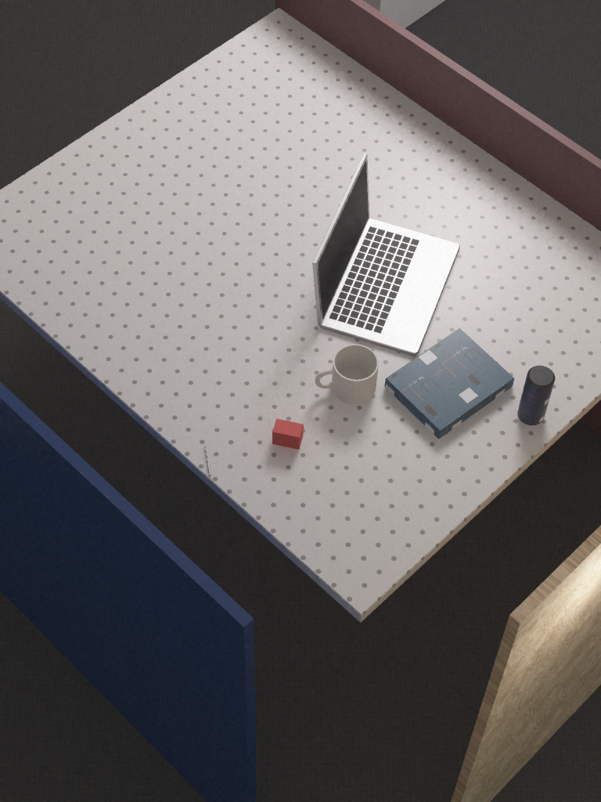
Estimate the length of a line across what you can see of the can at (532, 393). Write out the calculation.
Real size ~ 5.0 cm
Endpoints: (523, 391), (548, 398)
Size in the image = sqrt((548 - 523)**2 + (398 - 391)**2) = 26 px
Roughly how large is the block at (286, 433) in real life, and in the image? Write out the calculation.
Real size ~ 5.7 cm
Endpoints: (273, 431), (302, 437)
Size in the image = sqrt((302 - 273)**2 + (437 - 431)**2) = 30 px
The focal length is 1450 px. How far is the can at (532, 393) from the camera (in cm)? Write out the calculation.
Distance = focal length * real size / size in the image = 1450 * 5.0 / 26 = 278.8 cm
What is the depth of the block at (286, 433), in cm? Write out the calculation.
Distance = focal length * real size / size in the image = 1450 * 5.7 / 30 = 275.5 cm
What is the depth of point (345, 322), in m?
2.95
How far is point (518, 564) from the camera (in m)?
3.38
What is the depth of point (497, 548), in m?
3.40
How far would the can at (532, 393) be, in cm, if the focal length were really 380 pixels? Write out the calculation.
Distance = focal length * real size / size in the image = 380 * 5.0 / 26 = 73.1 cm
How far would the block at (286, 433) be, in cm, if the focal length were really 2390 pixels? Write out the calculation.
Distance = focal length * real size / size in the image = 2390 * 5.7 / 30 = 454.1 cm
